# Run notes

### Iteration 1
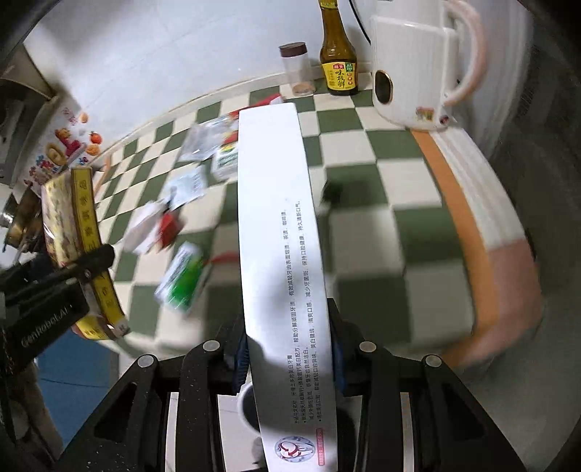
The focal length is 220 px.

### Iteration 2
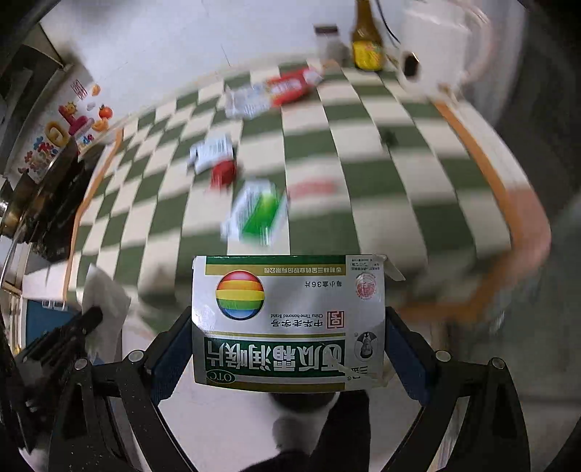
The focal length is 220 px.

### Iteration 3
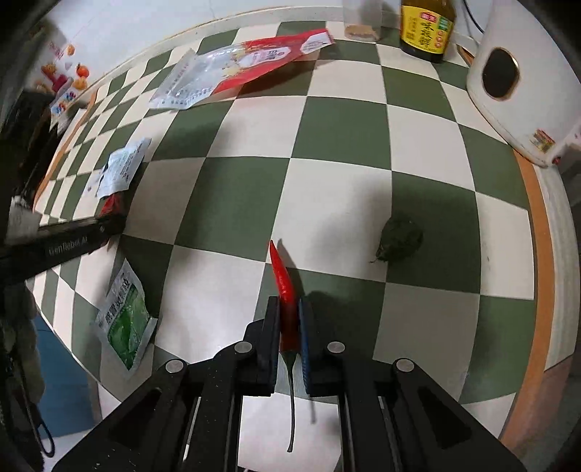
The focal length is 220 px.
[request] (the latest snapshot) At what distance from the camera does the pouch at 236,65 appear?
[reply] about 20.3 centimetres
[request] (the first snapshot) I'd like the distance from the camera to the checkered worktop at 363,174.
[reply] about 25.8 centimetres
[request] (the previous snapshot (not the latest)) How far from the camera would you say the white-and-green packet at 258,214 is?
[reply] about 27.2 centimetres
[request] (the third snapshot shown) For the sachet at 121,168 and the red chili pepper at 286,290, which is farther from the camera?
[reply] the sachet
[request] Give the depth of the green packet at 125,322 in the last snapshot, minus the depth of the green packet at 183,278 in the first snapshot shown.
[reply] -10.3 centimetres
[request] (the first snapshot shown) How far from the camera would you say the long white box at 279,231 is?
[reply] about 10.4 centimetres
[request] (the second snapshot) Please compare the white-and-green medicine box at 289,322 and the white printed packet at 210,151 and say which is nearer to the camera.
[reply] the white-and-green medicine box
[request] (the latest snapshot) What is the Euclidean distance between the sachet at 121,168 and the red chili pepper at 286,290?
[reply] about 22.8 centimetres
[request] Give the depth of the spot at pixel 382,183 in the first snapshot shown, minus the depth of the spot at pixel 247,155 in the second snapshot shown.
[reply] -7.7 centimetres
